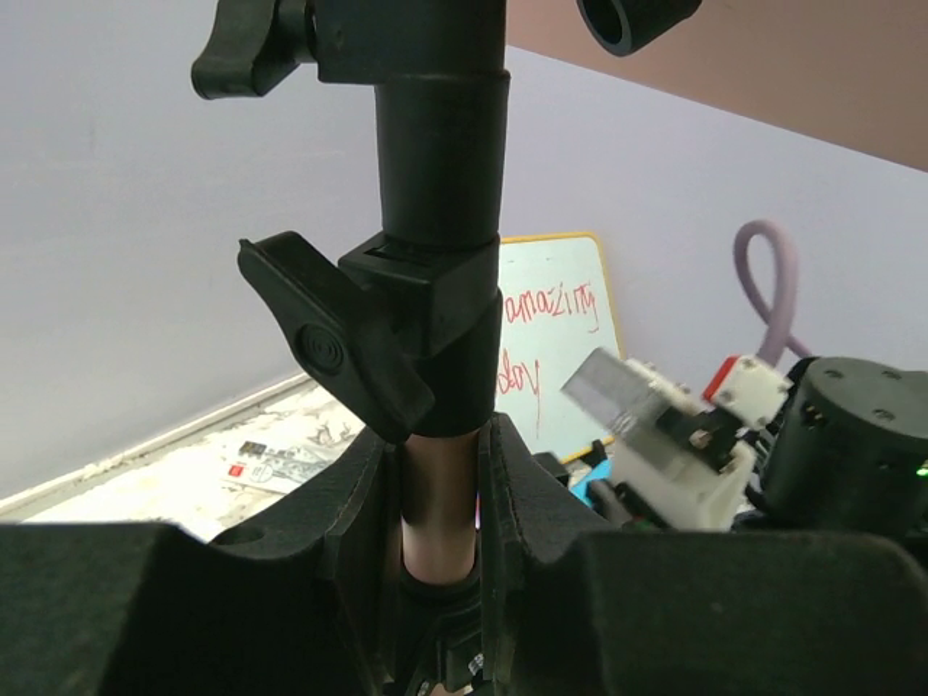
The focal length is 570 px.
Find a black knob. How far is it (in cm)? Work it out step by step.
Location: (340, 334)
Opposite edges: (241, 247), (427, 411)
Apparent span = √((427 − 241)² + (411 − 247)²) = 248 px
True span ≈ 3.9 cm
Depth = focal length × true span ÷ apparent span = 570 × 3.9 ÷ 248 = 9.0 cm
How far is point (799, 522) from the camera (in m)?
0.228
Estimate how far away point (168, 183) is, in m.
0.511
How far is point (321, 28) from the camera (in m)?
0.089
